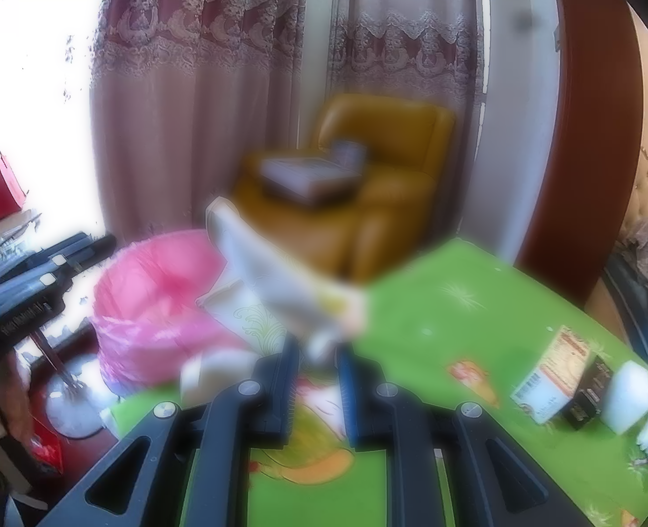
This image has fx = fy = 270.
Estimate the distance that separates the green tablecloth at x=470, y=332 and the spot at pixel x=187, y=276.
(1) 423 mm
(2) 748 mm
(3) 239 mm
(1) 423 mm

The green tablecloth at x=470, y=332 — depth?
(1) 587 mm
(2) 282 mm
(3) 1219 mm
(2) 282 mm

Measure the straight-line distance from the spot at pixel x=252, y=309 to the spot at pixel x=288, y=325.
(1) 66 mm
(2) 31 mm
(2) 31 mm

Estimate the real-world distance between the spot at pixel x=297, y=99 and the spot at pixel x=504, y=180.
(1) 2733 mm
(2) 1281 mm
(2) 1281 mm

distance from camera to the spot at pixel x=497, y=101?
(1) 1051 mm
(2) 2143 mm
(1) 1051 mm

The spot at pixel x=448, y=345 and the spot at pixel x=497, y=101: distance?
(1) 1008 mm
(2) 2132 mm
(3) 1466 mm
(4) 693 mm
(3) 1466 mm

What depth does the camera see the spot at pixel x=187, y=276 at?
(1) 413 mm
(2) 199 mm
(1) 413 mm

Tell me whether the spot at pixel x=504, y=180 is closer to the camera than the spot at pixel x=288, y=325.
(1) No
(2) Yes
(1) No

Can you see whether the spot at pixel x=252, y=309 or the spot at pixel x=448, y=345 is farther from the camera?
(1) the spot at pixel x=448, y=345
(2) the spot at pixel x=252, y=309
(1) the spot at pixel x=448, y=345

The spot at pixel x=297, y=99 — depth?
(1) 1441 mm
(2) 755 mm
(1) 1441 mm

